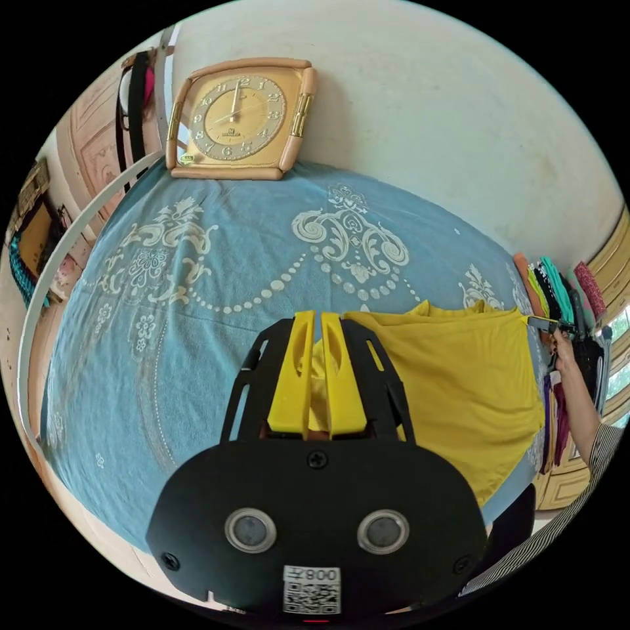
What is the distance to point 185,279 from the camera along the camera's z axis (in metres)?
0.278

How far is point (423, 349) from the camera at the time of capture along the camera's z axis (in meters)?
0.298

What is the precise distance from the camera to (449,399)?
276 millimetres

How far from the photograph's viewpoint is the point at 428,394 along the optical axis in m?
0.271

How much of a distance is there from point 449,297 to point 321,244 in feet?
1.108

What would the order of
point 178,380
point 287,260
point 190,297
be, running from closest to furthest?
point 178,380
point 190,297
point 287,260

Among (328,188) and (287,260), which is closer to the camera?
(287,260)

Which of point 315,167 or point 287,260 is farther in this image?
point 315,167

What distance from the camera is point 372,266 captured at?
1.222 ft

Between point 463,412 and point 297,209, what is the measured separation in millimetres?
587

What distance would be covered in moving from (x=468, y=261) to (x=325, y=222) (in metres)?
0.505

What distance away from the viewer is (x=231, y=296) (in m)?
0.285

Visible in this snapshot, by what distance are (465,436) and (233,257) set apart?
580 mm

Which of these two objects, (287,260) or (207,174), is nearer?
(287,260)

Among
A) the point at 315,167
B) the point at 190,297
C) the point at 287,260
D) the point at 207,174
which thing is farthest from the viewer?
the point at 315,167

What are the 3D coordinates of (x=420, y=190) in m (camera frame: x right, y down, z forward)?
(0.423, -0.529, 0.580)

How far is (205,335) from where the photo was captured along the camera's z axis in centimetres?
25.2

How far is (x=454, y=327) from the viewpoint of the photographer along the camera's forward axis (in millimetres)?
345

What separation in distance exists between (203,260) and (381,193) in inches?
22.90

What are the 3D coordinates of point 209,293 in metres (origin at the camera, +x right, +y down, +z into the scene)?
(-0.185, -0.043, 0.279)

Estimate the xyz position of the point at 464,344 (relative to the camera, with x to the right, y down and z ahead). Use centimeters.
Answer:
(32.9, 5.8, 33.4)

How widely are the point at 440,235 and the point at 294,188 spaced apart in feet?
1.589

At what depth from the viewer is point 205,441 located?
19.1 centimetres
